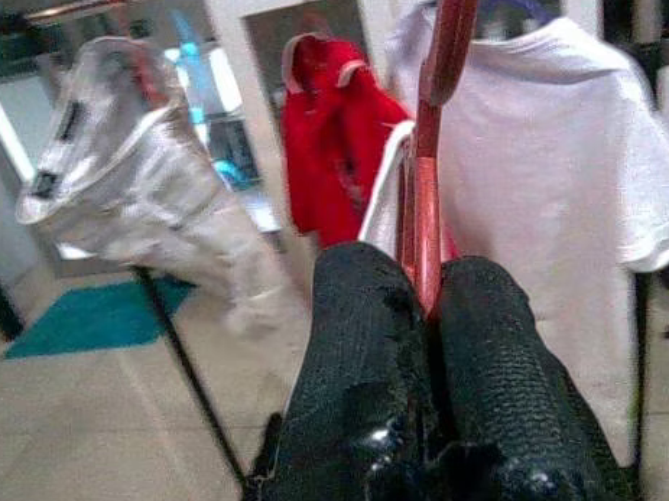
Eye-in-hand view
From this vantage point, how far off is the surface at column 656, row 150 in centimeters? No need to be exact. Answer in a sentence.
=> I'd say 48 cm.
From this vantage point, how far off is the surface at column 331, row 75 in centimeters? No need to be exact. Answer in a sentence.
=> I'd say 58 cm.
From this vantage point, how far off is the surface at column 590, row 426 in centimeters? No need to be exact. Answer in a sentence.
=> I'd say 6 cm.
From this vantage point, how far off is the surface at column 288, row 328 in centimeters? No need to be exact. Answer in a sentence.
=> I'd say 66 cm.
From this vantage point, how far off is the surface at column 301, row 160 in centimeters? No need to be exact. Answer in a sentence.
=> I'd say 69 cm.
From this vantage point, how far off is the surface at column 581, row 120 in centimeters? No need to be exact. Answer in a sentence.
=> I'd say 51 cm.
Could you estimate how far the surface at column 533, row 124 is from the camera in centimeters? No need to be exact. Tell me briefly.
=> Estimated at 56 cm.
